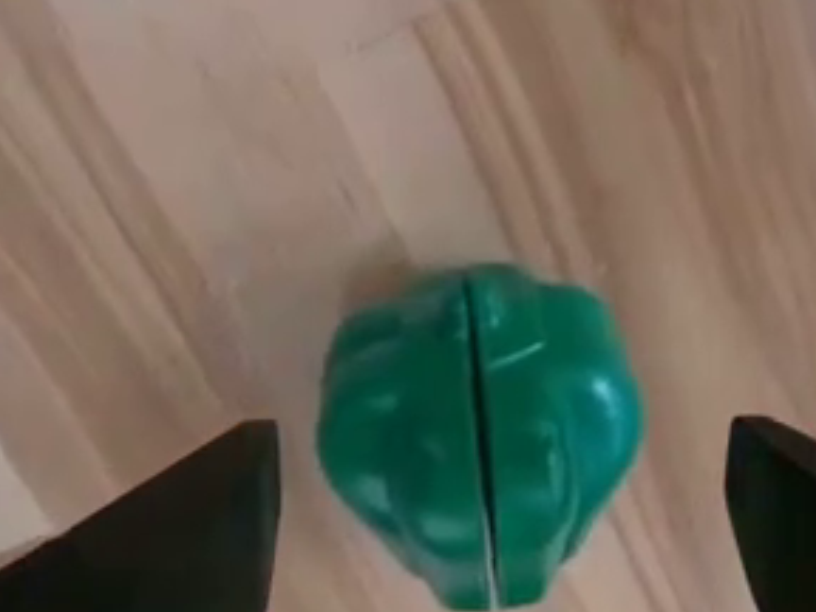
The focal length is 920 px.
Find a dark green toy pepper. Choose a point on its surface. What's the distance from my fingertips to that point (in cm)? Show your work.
Where the fingertips would meet: pixel (518, 455), depth ≈ 10.9 cm
Dark green toy pepper: pixel (483, 406), depth ≈ 12.6 cm
Ahead = object depth - fingertip depth = 12.6 - 10.9 = 1.7 cm
Right of the fingertips ≈ -0.3 cm
Down from the fingertips ≈ -0.4 cm
Total distance = √(ahead² + right² + down²) = √(1.7² + (-0.3)² + (-0.4)²) = 1.8 cm
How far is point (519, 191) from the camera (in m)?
0.157
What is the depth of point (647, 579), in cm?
18.4
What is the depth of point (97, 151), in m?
0.156
